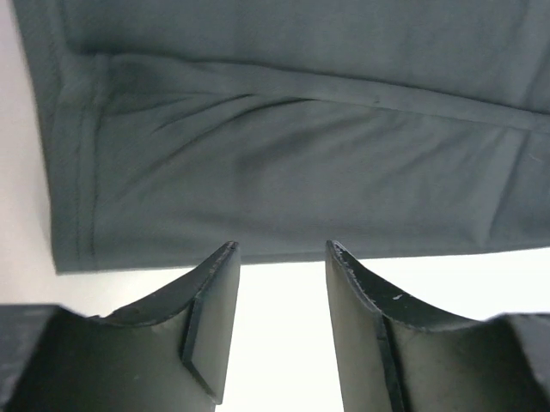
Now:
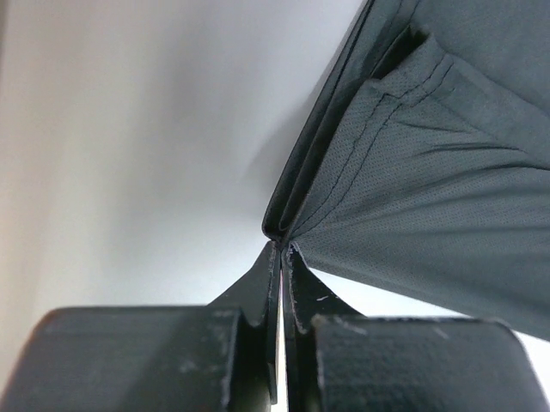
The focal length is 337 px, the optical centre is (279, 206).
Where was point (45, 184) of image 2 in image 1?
out of view
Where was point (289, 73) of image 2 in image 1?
[12, 172]
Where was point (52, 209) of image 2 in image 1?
out of view
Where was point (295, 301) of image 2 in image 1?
on the gripper
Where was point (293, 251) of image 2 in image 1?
on the gripper
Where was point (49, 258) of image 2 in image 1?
out of view
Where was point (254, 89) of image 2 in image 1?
out of view
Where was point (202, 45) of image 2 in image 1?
out of view
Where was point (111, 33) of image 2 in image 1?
out of view
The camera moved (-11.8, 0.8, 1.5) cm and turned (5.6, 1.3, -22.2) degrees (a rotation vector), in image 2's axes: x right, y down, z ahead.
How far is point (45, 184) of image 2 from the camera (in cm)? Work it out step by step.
Same point in image 1: out of view, so can't triangulate
Depth ≈ 14.6 cm
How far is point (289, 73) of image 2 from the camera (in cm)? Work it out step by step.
Same point in image 1: (12, 172)
Lens distortion: small
Corrected for the turn = (12, 172) rotated by (-5.6, -1.3, 22.2) degrees = (31, 105)
Shift in x = 31 - 289 = -258 px
Pixels from centre = 31 - 279 = -248 px
Depth = (focal length × move right - pixels from centre × move ahead) / shift = (337 × (-11.8) - (-248) × 1.5) / (-258) = (-3976.6 - (-372)) / (-258) = -3604.6 / (-258) = 14.0 cm
